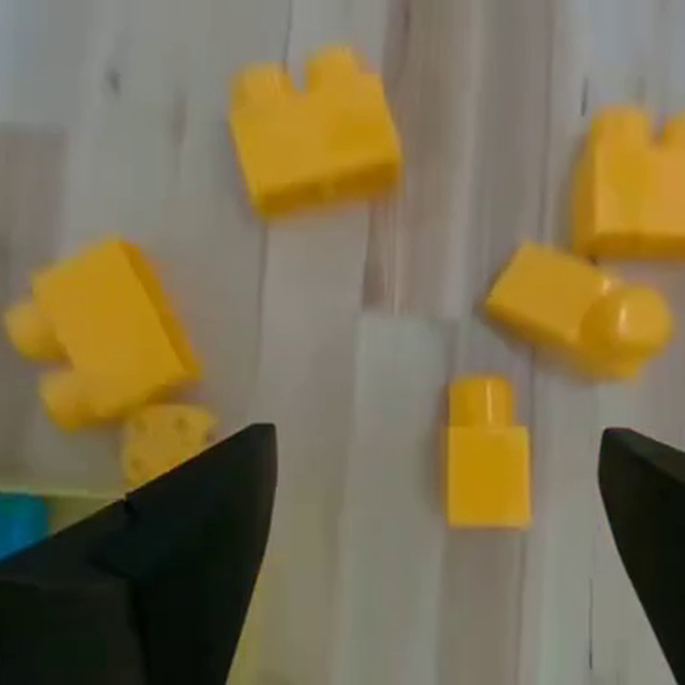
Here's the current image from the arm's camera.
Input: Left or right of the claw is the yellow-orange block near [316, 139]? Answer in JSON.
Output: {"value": "left"}
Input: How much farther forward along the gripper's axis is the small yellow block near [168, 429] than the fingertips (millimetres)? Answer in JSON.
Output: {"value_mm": 124}
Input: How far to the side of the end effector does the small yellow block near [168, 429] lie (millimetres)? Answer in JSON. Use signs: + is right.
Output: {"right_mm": -97}
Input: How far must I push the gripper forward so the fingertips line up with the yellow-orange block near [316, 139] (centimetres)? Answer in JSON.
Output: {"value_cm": 16.7}
